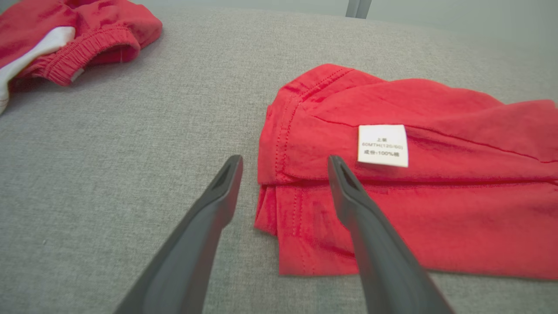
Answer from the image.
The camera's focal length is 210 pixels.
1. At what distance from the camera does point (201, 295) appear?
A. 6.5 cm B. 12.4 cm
A
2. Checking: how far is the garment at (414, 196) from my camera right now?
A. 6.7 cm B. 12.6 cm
B
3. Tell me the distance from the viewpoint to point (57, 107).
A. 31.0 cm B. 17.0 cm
B
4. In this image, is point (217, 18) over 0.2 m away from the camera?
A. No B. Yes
B
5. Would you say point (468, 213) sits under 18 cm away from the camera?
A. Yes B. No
A
